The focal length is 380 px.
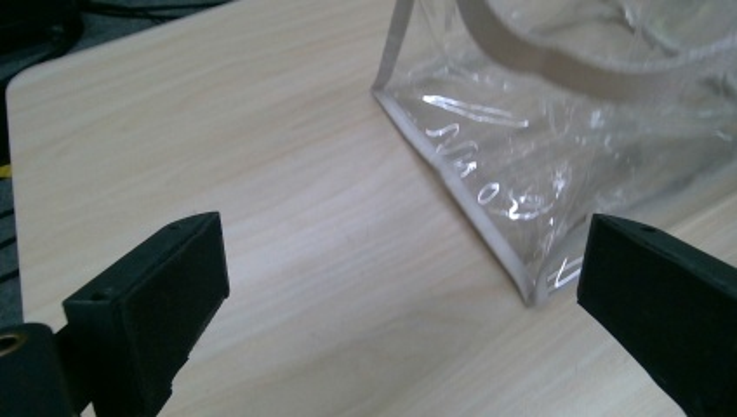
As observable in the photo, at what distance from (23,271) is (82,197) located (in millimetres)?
59

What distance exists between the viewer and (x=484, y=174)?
0.887 ft

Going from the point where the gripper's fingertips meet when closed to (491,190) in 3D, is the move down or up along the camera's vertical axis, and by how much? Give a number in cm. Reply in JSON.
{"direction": "up", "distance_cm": 2.0}

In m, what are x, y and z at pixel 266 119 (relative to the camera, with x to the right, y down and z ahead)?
(-0.081, -0.072, 0.300)

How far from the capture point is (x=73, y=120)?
30.4 centimetres

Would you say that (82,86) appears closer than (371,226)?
No

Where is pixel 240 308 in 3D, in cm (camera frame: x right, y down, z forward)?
(-7.9, 6.1, 23.2)

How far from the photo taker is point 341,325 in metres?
0.226

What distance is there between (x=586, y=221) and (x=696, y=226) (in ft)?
0.234

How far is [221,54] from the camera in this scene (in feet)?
1.102

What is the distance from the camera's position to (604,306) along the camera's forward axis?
0.269 feet

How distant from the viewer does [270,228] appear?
0.840 feet

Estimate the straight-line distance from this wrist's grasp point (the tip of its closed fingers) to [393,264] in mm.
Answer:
132

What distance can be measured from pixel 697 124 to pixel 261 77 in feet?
1.140

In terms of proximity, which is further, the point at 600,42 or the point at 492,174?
the point at 600,42

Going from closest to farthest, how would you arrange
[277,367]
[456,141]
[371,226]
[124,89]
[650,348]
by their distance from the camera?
[650,348] < [277,367] < [371,226] < [456,141] < [124,89]

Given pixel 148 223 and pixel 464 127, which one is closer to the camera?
pixel 148 223

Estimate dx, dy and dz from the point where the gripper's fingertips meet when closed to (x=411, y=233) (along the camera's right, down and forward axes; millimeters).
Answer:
(19, 9, 138)

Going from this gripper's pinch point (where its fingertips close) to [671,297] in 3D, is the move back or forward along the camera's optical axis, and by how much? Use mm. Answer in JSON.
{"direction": "back", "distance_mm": 47}

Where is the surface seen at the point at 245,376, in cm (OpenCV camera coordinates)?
(-7.0, 9.6, 21.5)

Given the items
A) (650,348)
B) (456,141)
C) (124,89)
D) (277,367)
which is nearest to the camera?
(650,348)

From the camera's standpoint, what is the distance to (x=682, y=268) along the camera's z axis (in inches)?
2.52

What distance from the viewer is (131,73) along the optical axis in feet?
1.074

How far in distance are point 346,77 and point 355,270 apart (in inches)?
6.67

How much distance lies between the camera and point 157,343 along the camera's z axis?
6.4 centimetres

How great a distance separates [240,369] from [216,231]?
164 mm

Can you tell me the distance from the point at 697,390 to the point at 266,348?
0.666ft
